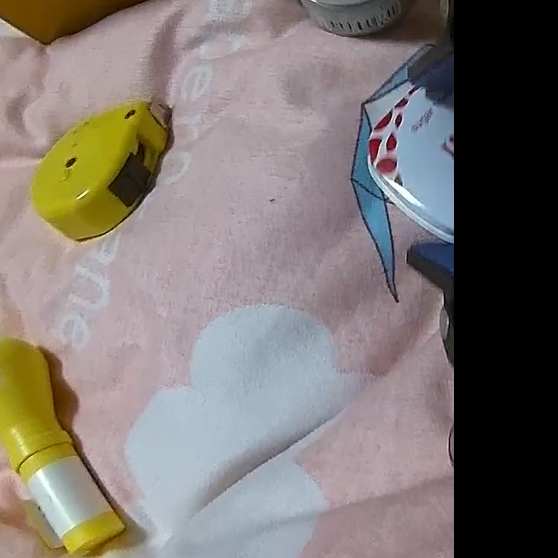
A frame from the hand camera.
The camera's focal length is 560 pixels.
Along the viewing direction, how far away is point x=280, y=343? around 15.4 cm
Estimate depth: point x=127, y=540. around 17.5 cm
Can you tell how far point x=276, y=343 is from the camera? around 15.5 cm
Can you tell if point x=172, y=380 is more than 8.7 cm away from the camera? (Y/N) Y
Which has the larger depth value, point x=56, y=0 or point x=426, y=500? point x=56, y=0
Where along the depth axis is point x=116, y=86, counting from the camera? around 21.4 cm
